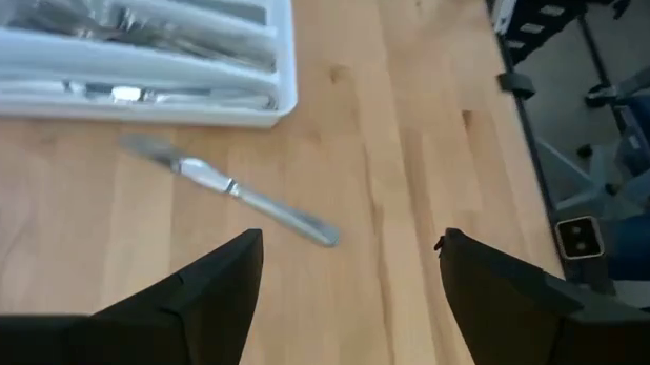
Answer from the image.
Range to the point at (456, 341)? (in mm)

326

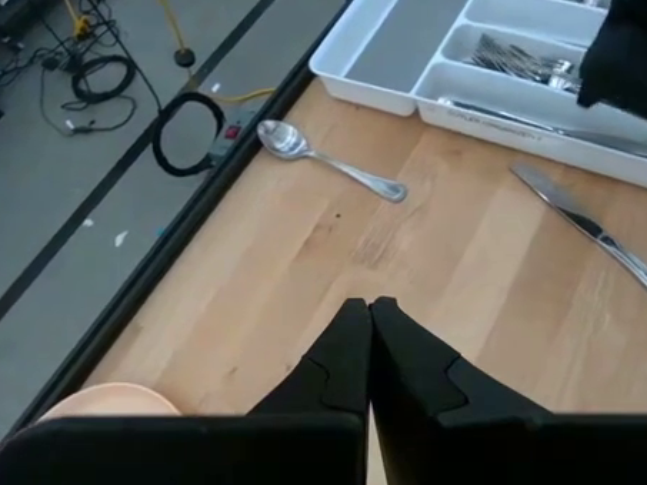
Range to the point at (132, 63)? (in mm)

2085

